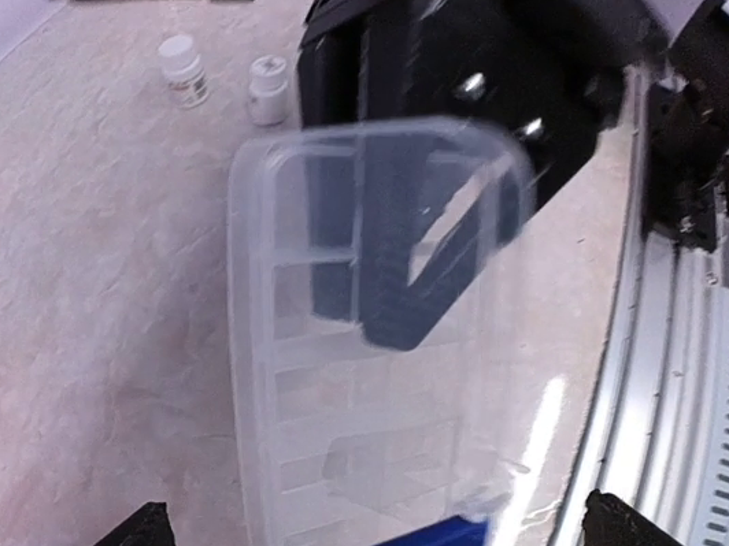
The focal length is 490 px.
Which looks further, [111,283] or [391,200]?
[111,283]

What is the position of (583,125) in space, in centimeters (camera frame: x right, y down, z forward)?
(5.4, -3.7, 10.8)

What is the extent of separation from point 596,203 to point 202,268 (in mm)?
287

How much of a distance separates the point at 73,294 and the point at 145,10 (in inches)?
14.91

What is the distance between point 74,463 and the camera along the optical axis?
0.779 feet

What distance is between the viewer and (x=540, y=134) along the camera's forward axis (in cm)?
10.5

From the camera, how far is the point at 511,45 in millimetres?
93

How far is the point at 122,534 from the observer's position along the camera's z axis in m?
0.074

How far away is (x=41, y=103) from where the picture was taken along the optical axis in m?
0.397

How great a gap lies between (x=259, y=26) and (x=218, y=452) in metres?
0.402

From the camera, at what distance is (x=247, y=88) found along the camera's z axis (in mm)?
392

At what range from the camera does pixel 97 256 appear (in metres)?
0.308

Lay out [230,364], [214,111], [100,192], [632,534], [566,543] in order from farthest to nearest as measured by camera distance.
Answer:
[214,111] → [100,192] → [230,364] → [566,543] → [632,534]

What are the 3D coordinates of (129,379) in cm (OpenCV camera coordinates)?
(-14.3, 6.4, 26.5)

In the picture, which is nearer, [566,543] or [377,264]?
[377,264]

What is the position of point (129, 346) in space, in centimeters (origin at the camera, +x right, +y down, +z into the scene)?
(-14.6, 4.5, 27.5)

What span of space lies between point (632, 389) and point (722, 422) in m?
0.076

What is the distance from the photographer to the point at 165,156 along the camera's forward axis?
0.353 metres

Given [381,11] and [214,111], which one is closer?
[381,11]

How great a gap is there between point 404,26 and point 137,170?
320 mm

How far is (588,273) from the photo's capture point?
305 millimetres

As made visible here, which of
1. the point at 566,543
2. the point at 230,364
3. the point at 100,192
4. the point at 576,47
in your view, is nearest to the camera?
the point at 576,47

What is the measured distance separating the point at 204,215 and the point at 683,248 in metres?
0.355
